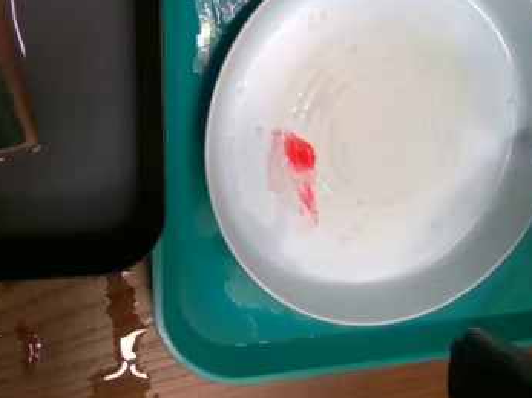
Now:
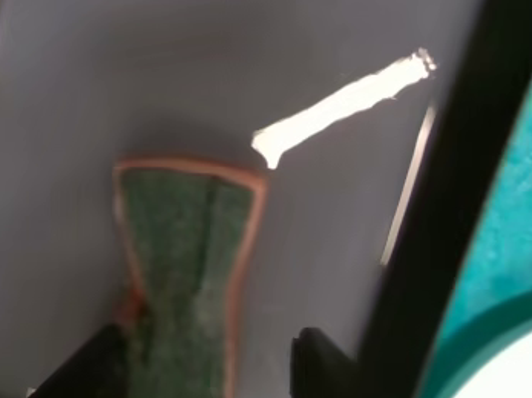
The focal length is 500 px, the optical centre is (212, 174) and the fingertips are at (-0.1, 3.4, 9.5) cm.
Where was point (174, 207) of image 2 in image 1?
out of view
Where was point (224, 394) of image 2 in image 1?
[18, 117]
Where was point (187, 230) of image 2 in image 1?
out of view
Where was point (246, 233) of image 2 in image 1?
out of view
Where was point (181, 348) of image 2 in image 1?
out of view
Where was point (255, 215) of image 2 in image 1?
out of view
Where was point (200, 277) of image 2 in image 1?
out of view
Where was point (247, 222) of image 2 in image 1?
out of view
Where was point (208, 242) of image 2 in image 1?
out of view
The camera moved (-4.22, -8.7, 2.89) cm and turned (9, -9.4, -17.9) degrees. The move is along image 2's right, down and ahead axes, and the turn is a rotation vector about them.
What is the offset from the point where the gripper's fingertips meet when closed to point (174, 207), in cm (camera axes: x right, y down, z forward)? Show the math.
Match in image 1: out of view, so can't triangulate
Depth ~ 16.4 cm
Right of the camera = (x - centre x) * depth / focal length = (174 - 212) * 16.4 / 500 = -1.2 cm
Down from the camera = (y - centre y) * depth / focal length = (207 - 174) * 16.4 / 500 = 1.1 cm
From the fingertips = (right, down, depth) - fingertips = (-1.2, 1.1, 16.4) - (-0.1, 3.4, 9.5) = (-1.1, -2.3, 6.9) cm
If I closed now, would that point be between the fingertips? no
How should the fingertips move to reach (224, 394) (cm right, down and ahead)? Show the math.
Match in image 1: (18, 117)
Lens distortion: small
With the camera's turn undone = (18, 117) rotated by (-9, 9.4, 17.9) degrees = (121, 154)
Parallax in y = 154 - 394 = -240 px
Pixels from centre = 154 - 174 = -20 px
Depth = (focal length * move down - pixels from centre * move ahead) / parallax = (500 * (-8.7) - (-20) * 2.89) / (-240) = (-4350 - (-57.8)) / (-240) = -4292.2 / (-240) = 17.9 cm
Right of the camera = (x - centre x) * depth / focal length = (224 - 212) * 17.9 / 500 = 0.4 cm
Down from the camera = (y - centre y) * depth / focal length = (394 - 174) * 17.9 / 500 = 7.9 cm
From the fingertips = (right, down, depth) - fingertips = (0.4, 7.9, 17.9) - (-0.1, 3.4, 9.5) = (0.5, 4.5, 8.4) cm
If I closed now, would that point be between the fingertips? no
